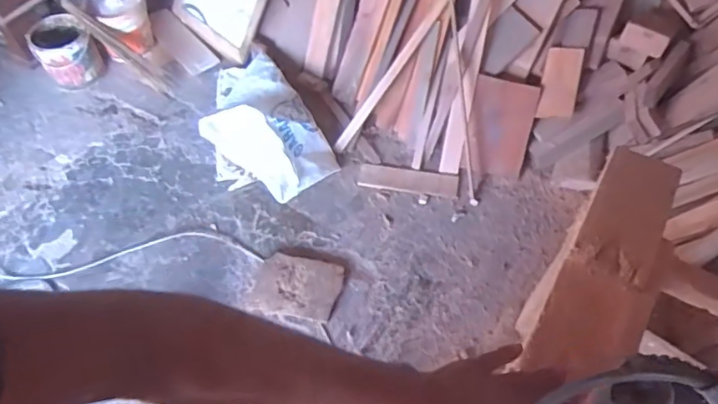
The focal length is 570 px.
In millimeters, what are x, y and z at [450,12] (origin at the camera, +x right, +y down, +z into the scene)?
(280, -578, 1736)

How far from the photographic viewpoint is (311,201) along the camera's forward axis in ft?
5.75

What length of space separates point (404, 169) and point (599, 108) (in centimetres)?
61.5

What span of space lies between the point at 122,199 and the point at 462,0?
1188mm

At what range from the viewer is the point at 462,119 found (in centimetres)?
176.6

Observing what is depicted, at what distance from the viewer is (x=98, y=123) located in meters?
1.85

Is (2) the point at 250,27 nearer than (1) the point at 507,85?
No

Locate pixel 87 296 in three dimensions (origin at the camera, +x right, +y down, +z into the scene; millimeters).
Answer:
(-183, 64, 383)

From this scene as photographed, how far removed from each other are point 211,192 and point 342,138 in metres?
0.45

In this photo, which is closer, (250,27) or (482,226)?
(482,226)

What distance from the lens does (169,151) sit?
5.953ft

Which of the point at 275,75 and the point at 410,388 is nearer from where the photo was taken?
the point at 410,388

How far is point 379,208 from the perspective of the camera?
1714 millimetres

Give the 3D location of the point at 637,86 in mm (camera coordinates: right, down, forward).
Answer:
(806, -335, 1643)

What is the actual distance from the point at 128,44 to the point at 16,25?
1.231 feet

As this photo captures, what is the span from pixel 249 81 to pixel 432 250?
2.673 ft

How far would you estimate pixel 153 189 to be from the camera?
5.644ft

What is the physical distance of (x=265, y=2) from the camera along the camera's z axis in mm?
1920

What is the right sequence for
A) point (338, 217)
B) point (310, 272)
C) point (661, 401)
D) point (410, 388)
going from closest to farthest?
1. point (661, 401)
2. point (410, 388)
3. point (310, 272)
4. point (338, 217)

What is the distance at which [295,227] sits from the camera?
1654 mm

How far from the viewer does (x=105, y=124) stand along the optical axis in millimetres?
1857

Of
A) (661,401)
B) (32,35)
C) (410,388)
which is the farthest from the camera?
(32,35)

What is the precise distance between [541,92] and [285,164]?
807 millimetres
